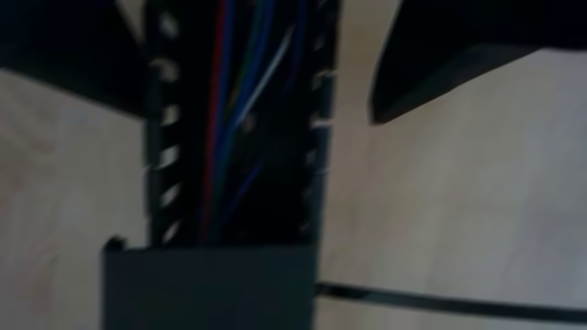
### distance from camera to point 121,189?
12.2 centimetres.

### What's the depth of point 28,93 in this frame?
11.2 centimetres.

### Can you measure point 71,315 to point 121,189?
6.3 centimetres.

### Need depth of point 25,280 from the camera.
12.5 centimetres.

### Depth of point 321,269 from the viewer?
13.9 centimetres.

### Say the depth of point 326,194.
13.3 centimetres.

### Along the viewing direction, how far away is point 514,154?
14.0 centimetres.

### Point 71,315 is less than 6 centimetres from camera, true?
No.

